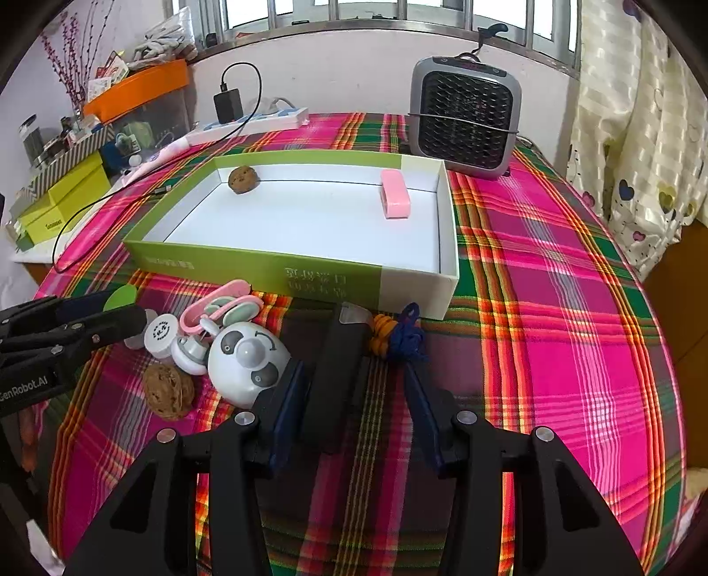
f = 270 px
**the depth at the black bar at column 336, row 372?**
4.0 inches

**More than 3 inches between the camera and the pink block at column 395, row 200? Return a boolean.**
true

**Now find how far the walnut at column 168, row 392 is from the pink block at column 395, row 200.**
7.4 inches

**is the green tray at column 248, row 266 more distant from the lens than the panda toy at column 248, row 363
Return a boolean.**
true

